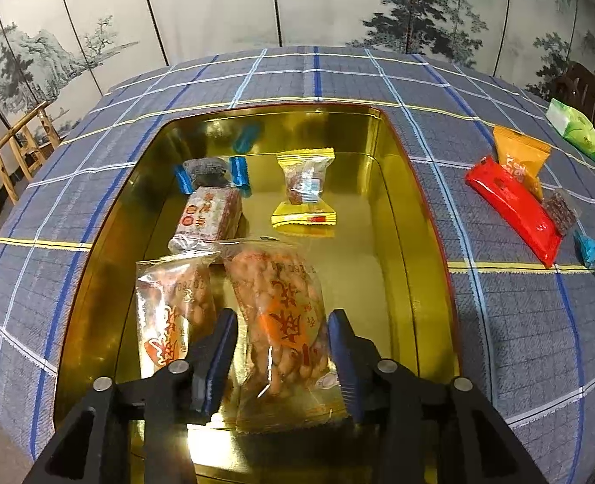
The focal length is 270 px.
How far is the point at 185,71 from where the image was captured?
1.352 feet

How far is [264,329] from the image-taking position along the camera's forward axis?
0.109 metres

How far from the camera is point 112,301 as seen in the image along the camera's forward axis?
127mm

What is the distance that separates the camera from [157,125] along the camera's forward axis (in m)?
0.282

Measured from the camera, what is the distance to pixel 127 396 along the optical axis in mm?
58

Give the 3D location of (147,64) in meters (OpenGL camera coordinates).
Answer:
(-0.657, 0.803, -0.848)

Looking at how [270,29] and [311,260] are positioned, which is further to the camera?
[270,29]

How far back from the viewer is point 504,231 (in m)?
0.169

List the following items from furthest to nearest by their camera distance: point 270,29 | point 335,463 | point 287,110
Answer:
point 270,29, point 287,110, point 335,463

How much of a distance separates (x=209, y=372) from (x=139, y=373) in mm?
94

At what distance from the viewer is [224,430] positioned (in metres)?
0.108

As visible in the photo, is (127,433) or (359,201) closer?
(127,433)

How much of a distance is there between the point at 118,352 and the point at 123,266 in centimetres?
5.5

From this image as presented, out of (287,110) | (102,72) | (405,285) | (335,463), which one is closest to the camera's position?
(335,463)

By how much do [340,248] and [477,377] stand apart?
12.1cm

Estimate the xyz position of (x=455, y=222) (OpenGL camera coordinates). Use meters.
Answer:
(0.120, 0.016, -0.175)

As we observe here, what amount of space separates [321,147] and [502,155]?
187 millimetres

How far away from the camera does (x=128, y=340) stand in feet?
0.437

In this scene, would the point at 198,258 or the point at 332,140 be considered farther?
the point at 332,140

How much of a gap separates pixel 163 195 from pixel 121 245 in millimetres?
60

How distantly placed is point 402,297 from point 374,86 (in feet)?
0.982

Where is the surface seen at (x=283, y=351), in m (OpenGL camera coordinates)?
(-0.005, -0.046, -0.104)

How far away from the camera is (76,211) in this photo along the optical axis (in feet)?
0.679
